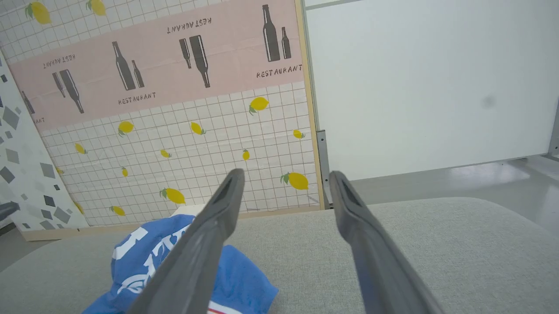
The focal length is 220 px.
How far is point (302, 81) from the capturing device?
797mm

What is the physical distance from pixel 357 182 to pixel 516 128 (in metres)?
0.759

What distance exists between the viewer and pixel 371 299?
0.205 feet

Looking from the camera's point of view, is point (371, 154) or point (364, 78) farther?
point (371, 154)

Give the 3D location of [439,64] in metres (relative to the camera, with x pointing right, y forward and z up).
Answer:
(0.673, 0.902, 0.387)

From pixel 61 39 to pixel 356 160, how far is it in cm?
134.3

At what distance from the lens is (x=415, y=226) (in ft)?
1.156

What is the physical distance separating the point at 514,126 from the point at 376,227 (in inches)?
54.26

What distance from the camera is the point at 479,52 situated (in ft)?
2.870

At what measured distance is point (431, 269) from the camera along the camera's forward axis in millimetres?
272

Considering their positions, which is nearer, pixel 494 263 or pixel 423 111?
pixel 494 263

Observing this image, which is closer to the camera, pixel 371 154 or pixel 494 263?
pixel 494 263

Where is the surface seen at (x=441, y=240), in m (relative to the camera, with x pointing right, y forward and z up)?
(0.239, 0.317, -0.127)

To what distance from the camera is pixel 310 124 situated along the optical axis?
2.760ft

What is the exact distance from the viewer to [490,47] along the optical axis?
0.864 meters

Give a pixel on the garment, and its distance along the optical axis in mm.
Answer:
(144, 257), 250 mm

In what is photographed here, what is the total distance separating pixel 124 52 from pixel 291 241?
91.7cm

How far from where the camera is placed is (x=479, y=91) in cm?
92.3
